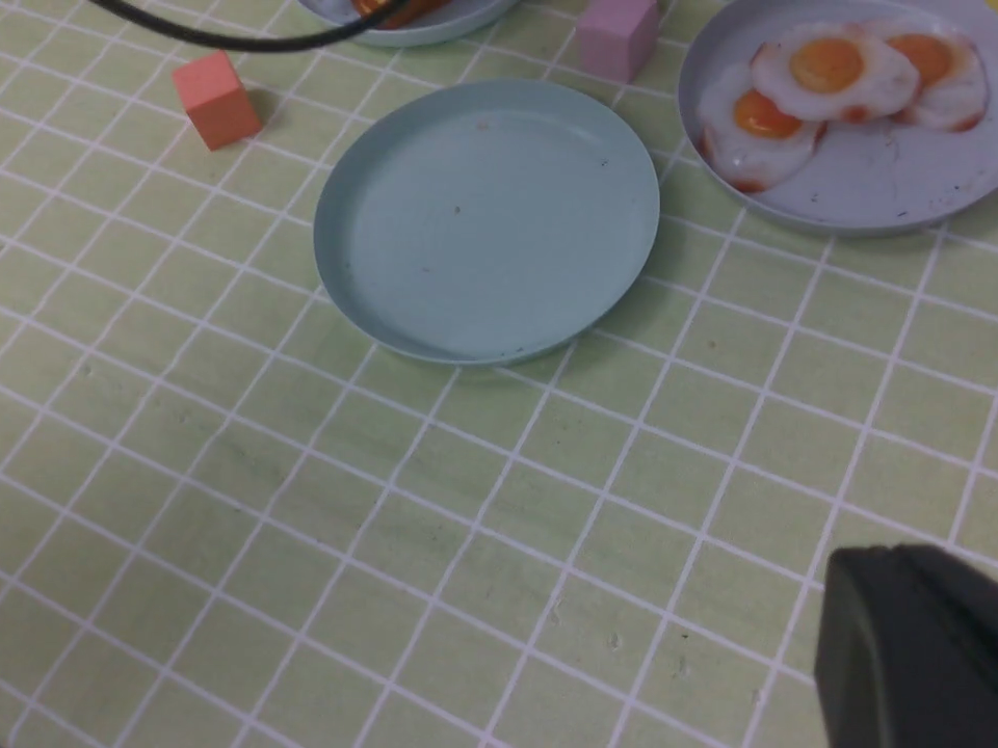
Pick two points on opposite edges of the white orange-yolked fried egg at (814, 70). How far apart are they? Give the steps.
True span: about 8.9 cm
Edge pixels: (750, 68), (919, 75)
Apparent span = sqrt((919 - 750)^2 + (75 - 68)^2) = 169 px
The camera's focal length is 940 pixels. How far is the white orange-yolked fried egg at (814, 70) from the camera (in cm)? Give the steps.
Distance from the camera = focal length * true span / apparent span = 940 * 8.9 / 169 = 49.5 cm
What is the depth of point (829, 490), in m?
0.428
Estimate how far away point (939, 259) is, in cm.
47.7
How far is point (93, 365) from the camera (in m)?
0.517
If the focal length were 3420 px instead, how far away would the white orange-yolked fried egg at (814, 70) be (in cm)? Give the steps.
Distance from the camera = focal length * true span / apparent span = 3420 * 8.9 / 169 = 180.1 cm
